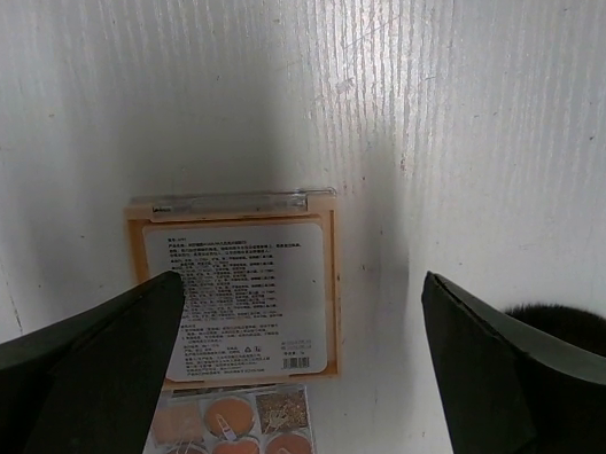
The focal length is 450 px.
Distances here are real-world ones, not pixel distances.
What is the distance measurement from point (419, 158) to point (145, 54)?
0.312ft

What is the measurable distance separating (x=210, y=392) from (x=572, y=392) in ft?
0.47

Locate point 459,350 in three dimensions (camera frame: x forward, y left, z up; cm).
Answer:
(10.9, -3.9, -3.0)

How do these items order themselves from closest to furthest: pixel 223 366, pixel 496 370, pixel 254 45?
pixel 496 370, pixel 254 45, pixel 223 366

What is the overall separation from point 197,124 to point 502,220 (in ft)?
0.37

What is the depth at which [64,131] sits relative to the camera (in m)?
0.15

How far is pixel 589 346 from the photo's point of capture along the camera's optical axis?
0.17 metres

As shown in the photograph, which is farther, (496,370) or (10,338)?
(10,338)

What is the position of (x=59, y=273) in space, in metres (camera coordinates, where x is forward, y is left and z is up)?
(0.163, 0.087, -0.017)

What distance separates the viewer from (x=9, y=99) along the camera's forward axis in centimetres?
14.5

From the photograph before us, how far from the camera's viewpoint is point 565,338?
169 millimetres

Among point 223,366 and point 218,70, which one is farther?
point 223,366

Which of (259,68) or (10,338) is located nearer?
(259,68)

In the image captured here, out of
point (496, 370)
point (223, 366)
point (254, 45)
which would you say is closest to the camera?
point (496, 370)

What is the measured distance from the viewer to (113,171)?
0.500ft

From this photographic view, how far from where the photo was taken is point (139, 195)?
0.15m

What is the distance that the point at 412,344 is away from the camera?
176 millimetres

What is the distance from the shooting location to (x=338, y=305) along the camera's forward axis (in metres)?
0.16

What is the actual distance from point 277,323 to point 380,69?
0.09m

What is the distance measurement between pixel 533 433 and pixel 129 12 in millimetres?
150

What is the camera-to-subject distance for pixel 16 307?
16.6 centimetres

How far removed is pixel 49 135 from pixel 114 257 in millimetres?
45

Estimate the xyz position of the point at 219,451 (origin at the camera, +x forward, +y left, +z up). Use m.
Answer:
(0.182, 0.034, -0.091)
